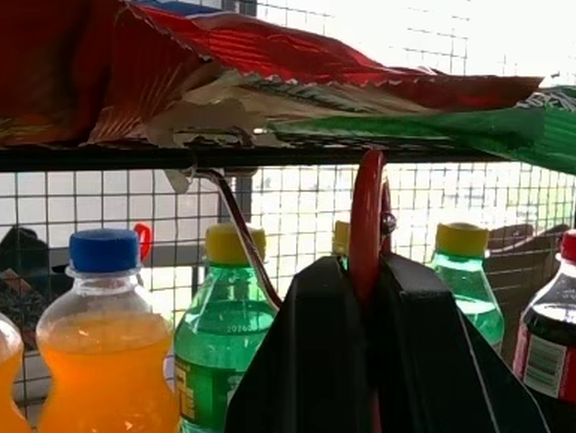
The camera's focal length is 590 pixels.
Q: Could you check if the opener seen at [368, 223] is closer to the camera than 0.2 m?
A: yes
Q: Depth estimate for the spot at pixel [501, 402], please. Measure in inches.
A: 2.5 in
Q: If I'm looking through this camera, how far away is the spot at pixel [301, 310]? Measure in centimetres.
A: 7.4 cm
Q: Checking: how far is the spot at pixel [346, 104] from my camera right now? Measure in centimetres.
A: 10.3 cm
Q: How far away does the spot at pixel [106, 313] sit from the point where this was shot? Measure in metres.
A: 0.247 m
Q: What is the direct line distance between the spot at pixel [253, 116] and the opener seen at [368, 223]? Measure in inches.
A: 1.1 in
